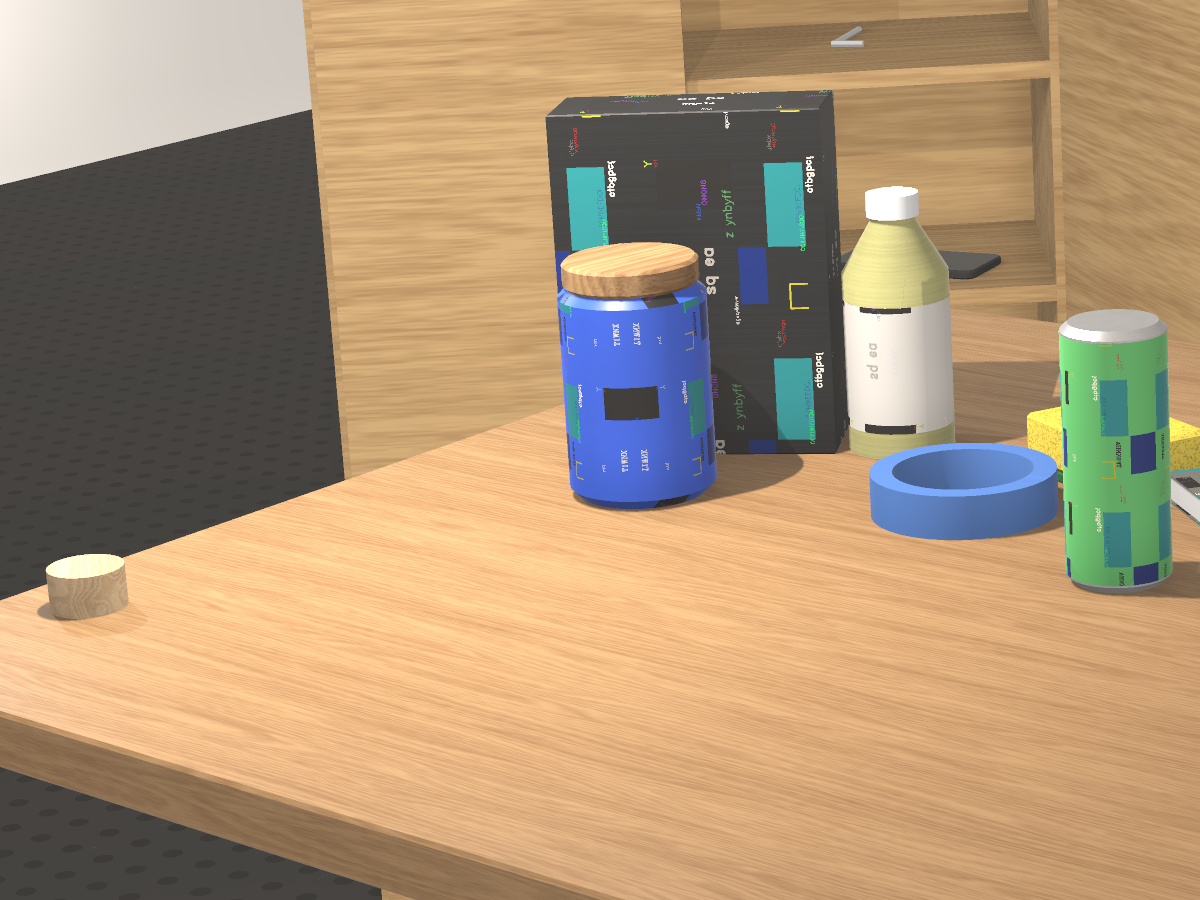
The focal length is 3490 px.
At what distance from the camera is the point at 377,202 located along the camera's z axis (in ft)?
10.347

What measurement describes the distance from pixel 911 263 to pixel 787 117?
0.352 feet

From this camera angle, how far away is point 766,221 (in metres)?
1.969

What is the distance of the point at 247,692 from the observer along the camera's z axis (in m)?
1.674

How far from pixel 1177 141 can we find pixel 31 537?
2320 mm

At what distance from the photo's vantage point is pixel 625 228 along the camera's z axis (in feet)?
6.519

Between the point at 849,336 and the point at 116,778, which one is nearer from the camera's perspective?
the point at 116,778

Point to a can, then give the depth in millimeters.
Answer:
(1116, 450), 1707 millimeters

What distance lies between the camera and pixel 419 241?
3.162m

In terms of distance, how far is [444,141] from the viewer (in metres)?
3.135

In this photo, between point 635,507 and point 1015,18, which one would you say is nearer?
point 635,507

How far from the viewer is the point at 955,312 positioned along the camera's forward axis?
90.62 inches

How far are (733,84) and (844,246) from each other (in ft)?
0.976

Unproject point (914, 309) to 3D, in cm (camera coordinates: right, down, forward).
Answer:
(17.6, -7.9, 195.7)

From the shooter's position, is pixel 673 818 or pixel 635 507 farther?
pixel 635 507

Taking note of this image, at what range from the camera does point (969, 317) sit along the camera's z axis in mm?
2286

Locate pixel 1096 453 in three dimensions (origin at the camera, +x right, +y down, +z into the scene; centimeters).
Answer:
(24.3, 0.2, 171.0)

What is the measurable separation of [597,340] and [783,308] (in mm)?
139
